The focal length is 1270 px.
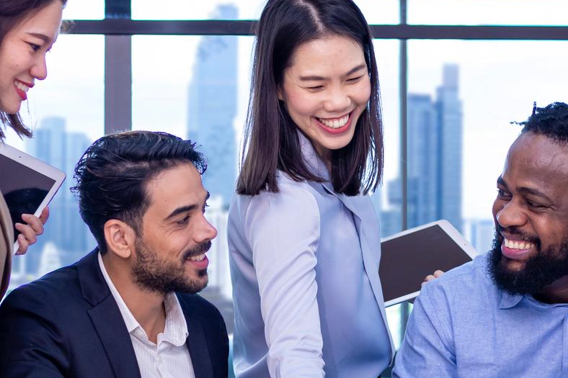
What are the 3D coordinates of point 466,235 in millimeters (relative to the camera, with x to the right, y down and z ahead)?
(612, 158, 4238)

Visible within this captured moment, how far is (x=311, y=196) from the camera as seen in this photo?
2420mm

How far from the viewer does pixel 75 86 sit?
13.8ft

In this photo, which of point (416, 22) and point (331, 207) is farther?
point (416, 22)

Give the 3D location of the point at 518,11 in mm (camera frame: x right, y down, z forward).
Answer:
(786, -600, 4211)

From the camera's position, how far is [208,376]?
98.6 inches

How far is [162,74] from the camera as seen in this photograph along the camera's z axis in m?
4.20

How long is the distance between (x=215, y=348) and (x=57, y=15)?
0.71 m

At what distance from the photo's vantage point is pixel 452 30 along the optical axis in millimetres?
4183

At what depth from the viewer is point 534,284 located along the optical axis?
2.32 m

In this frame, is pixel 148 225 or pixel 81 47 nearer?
pixel 148 225

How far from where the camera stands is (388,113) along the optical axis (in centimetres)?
417

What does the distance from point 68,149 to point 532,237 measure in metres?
2.23

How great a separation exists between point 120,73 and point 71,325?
1978 mm

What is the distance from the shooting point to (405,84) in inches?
165

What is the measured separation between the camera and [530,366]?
2.32m

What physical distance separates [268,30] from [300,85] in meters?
0.15

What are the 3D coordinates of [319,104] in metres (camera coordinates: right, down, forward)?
(0.07, -0.17, 2.49)

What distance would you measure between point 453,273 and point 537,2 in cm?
201

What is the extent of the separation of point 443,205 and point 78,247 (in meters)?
1.22

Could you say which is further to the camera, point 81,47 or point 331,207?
point 81,47
